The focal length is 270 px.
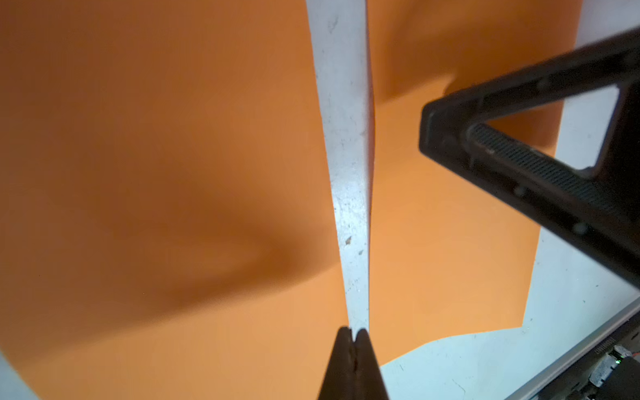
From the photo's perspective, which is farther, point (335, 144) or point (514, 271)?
point (514, 271)

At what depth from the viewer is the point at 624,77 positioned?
55mm

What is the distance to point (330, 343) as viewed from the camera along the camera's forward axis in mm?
138

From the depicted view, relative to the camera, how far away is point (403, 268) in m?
0.136

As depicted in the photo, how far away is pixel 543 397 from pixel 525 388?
3.5 cm

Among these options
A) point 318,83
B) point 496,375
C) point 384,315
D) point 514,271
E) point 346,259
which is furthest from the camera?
point 496,375

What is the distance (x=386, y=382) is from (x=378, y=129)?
0.145 metres

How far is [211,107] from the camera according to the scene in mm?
85

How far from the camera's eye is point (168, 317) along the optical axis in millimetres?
106

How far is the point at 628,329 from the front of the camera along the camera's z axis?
283 mm

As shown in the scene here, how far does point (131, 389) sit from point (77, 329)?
0.103 ft

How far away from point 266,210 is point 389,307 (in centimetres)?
8.5

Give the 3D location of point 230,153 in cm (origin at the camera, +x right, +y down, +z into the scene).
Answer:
(-2.9, -1.4, 9.2)

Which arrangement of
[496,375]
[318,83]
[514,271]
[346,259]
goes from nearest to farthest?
[318,83] → [346,259] → [514,271] → [496,375]

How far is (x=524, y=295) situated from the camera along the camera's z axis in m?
0.186

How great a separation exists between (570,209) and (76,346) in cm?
15.7

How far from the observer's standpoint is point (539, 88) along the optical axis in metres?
0.068

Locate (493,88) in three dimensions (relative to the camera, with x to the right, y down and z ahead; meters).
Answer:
(0.051, -0.031, 0.074)

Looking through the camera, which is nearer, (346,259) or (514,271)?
(346,259)

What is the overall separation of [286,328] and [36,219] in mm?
90

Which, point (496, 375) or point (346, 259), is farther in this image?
point (496, 375)

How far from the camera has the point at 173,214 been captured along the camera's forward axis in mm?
94

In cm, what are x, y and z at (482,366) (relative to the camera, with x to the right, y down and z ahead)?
(12.7, 12.1, 20.4)
